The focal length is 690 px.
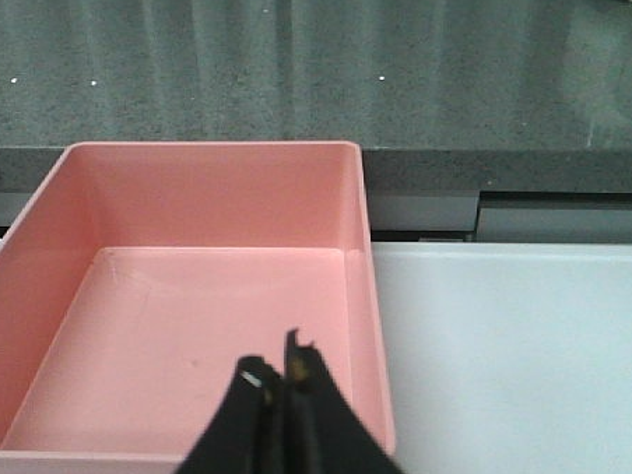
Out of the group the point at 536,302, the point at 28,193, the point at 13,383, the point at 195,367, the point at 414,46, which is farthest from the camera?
the point at 414,46

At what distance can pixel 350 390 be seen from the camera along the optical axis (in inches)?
18.11

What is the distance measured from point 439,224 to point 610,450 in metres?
0.242

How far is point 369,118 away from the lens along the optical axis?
2.029 feet

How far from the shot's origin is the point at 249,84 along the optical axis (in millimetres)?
689

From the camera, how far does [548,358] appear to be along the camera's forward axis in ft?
1.633

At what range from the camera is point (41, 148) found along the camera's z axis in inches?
22.21

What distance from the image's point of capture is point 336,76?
2.321 feet

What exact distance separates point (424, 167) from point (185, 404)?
0.892 ft

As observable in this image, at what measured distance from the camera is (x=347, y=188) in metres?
0.547

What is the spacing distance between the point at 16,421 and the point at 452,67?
0.533 metres

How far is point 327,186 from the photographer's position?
56.3 cm

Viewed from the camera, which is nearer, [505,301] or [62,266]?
[62,266]

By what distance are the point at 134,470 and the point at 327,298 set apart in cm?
26.7

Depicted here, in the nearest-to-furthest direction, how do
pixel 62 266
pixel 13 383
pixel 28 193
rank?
pixel 13 383
pixel 62 266
pixel 28 193

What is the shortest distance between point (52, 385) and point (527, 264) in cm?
38.4

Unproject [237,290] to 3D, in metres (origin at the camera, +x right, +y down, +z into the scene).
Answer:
(-0.063, 0.043, 0.550)

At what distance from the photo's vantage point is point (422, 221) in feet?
2.027

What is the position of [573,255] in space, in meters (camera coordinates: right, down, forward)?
(0.217, 0.015, 0.602)

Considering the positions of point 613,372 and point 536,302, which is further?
point 536,302

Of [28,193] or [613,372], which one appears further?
[28,193]

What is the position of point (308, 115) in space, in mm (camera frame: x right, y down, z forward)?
(-7, -110, 622)

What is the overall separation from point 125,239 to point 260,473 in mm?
536
